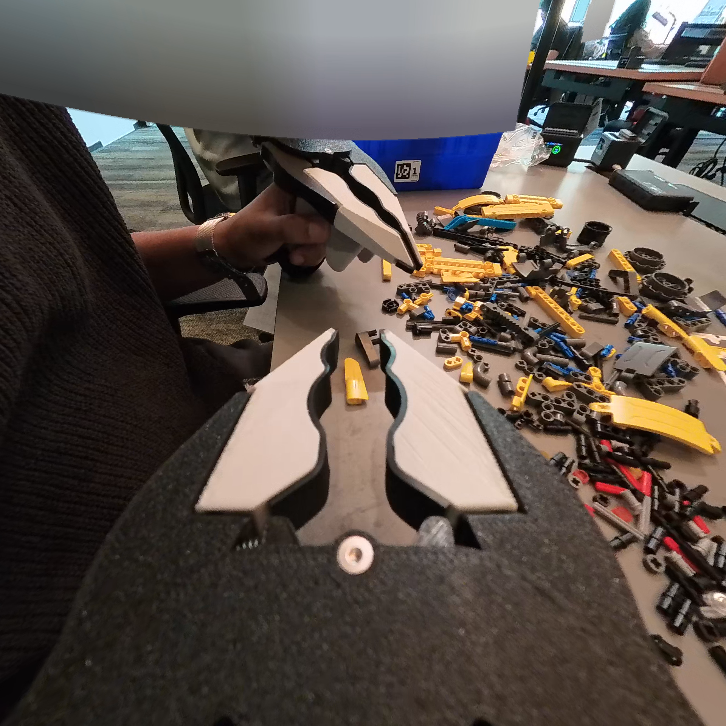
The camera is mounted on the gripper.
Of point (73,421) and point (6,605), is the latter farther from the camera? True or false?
false
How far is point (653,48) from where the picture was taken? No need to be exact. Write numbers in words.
two hundred fifteen centimetres
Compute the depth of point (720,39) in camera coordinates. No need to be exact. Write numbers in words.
one hundred ninety-nine centimetres
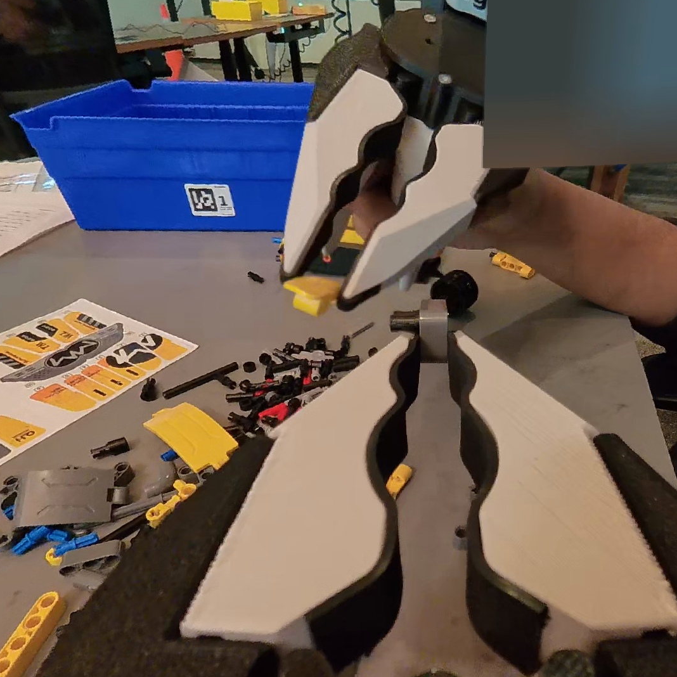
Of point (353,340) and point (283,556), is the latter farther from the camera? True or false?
false
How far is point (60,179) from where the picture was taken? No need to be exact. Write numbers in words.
fifty-four centimetres
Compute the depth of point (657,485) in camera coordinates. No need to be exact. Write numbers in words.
seven centimetres
